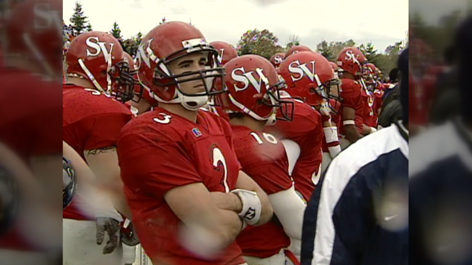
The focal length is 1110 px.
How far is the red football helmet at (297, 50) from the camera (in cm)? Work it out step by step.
Opposite edges: (284, 57), (311, 50)
Actual size ≈ 40.2 cm
Size in the image = sqrt((311 - 284)^2 + (57 - 50)^2) = 28 px
Distance = focal length * actual size / size in the image = 1110 * 40.2 / 28 = 1593.6 cm
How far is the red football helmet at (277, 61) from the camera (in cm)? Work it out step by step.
Opposite edges: (284, 53), (275, 67)
Actual size ≈ 24.8 cm
Size in the image = sqrt((284 - 275)^2 + (67 - 53)^2) = 17 px
Distance = focal length * actual size / size in the image = 1110 * 24.8 / 17 = 1619.3 cm
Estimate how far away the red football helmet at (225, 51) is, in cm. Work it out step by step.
Opposite edges: (211, 41), (224, 64)
Actual size ≈ 27.0 cm
Size in the image = sqrt((224 - 211)^2 + (64 - 41)^2) = 26 px
Distance = focal length * actual size / size in the image = 1110 * 27.0 / 26 = 1152.7 cm
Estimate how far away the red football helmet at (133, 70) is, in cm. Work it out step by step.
Opposite edges: (129, 54), (135, 102)
Actual size ≈ 37.2 cm
Size in the image = sqrt((135 - 129)^2 + (102 - 54)^2) = 48 px
Distance = focal length * actual size / size in the image = 1110 * 37.2 / 48 = 860.2 cm
